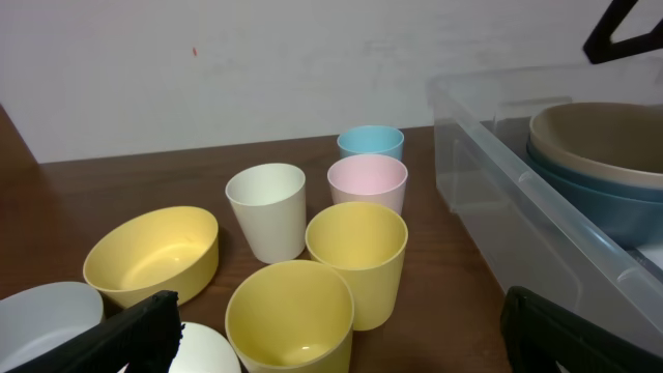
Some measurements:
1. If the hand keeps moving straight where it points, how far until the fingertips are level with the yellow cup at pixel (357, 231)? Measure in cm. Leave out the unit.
17.5
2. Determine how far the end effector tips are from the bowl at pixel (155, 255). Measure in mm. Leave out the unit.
340
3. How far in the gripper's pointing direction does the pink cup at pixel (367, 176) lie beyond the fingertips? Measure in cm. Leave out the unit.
25.5
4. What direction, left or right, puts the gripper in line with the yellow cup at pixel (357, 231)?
right
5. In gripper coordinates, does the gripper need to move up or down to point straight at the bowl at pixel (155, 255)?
down
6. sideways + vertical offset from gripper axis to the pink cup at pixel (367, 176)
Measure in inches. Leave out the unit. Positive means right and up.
+1.4, -2.9
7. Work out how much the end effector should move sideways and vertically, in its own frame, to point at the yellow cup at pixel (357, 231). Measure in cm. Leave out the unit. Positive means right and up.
+2.1, -9.1
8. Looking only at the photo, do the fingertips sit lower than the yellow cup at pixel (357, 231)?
yes
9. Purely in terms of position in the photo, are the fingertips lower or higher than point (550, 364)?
higher
